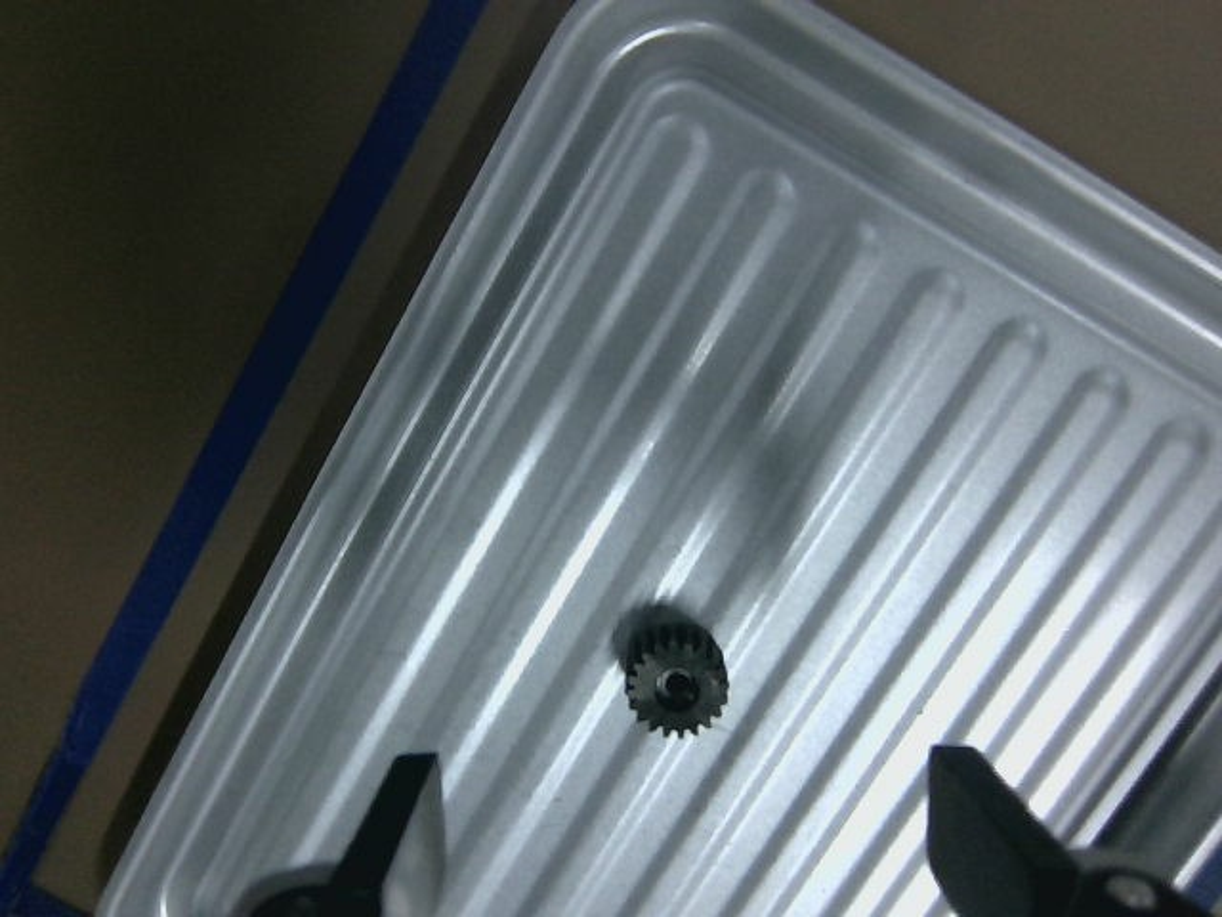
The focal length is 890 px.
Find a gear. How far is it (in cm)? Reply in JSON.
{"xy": [676, 686], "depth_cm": 19.2}
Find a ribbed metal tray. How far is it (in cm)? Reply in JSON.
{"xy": [774, 344], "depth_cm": 18.7}
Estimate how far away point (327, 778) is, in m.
0.20
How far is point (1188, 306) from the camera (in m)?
0.18
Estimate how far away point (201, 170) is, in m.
0.18
